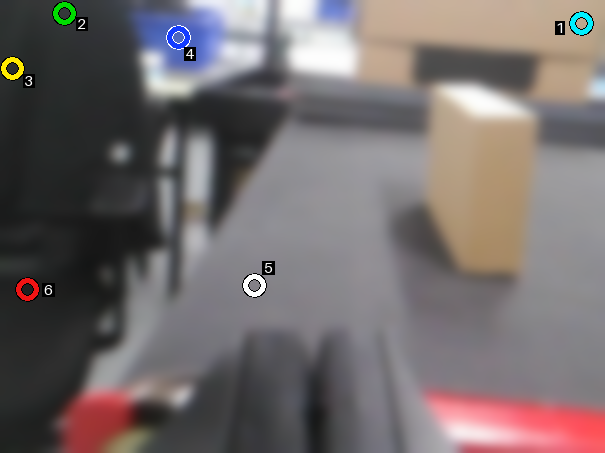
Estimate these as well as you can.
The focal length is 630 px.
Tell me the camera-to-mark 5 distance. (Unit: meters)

The depth is 0.541 m.

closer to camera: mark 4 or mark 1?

Mark 1, by the look of it.

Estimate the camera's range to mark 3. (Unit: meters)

1.145 m.

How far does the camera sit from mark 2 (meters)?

Roughly 1.174 m.

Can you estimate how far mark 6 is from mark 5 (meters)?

About 0.870 m, straight-line.

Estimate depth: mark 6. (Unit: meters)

It's roughly 1.250 m from the lens.

